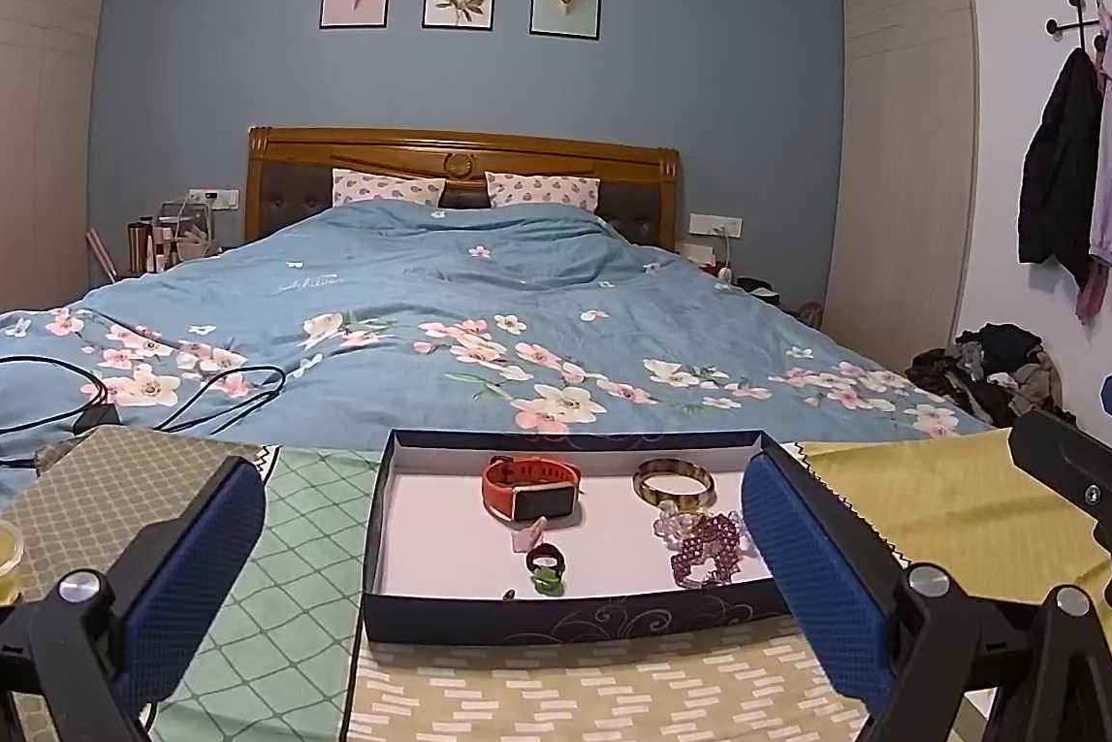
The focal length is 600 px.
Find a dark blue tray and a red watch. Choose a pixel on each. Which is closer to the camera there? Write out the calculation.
Dark blue tray: at (564, 621), depth ≈ 25.5 cm
Red watch: at (531, 488), depth ≈ 36.6 cm
Compare the depths: 25.5 < 36.6
Closer: dark blue tray
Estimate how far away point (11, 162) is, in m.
1.813
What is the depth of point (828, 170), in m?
2.537
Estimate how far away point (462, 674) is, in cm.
23.5
